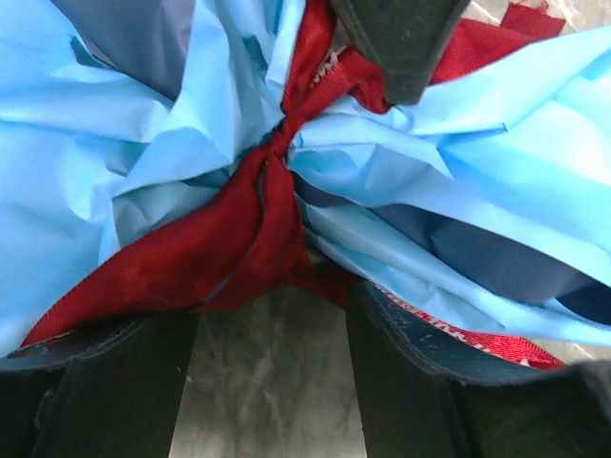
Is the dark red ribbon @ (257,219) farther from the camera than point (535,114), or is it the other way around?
point (535,114)
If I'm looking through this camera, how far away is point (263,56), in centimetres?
12.2 cm
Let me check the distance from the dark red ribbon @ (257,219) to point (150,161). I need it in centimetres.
3.3 cm
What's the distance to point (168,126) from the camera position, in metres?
0.108 m
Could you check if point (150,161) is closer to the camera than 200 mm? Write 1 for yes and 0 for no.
1
